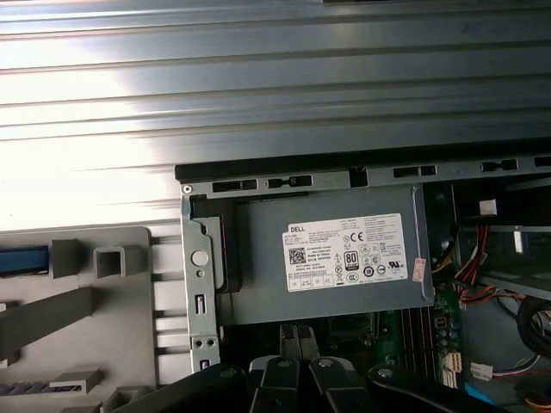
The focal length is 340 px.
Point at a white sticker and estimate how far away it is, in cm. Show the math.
Pixel: (350, 251)
Edges: (284, 258), (404, 246)
Apparent size = √((404 − 284)² + (258 − 246)²) = 121 px
Real size ≈ 7.7 cm
Distance = focal length × real size / apparent size = 340 × 7.7 / 121 = 21.6 cm
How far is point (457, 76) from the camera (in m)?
0.390
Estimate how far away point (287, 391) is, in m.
0.091
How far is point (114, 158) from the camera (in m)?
0.374
